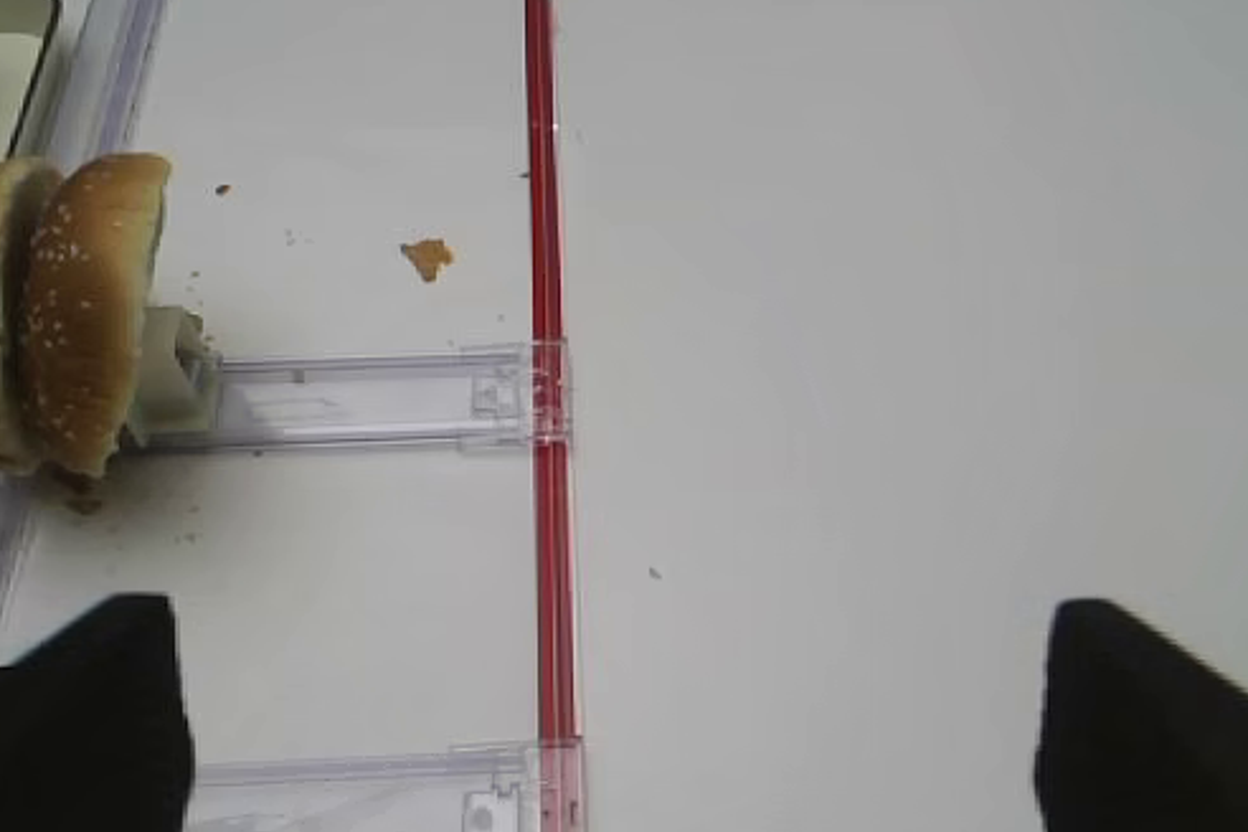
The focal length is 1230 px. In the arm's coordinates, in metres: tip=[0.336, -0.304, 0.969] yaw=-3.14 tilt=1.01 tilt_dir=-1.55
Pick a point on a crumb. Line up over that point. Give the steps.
Crumb: pixel (422, 254)
Where the gripper would land: below the image
Gap right in the image: about -0.075 m
Gap up in the image: about 0.248 m
Image right, in the arm's axes = (cos(yaw), sin(yaw)) = (cos(-3.14), sin(-3.14)) = (-1.000, -0.002)
Image up, in the arm's axes = (-sin(yaw), cos(yaw)) = (0.002, -1.000)
Move = gap right * image right + gap up * image up = -0.075 * (-1.000, -0.002) + 0.248 * (0.002, -1.000) = (0.075, -0.248) m
New position = tip + move = (0.336, -0.304) + (0.075, -0.248) = (0.411, -0.552) m
Distance to move = sqrt(0.075^2 + (-0.248)^2) = 0.259 m
Lined up to begin with (within 0.02 m)? 0.259 >= 0.02, so no
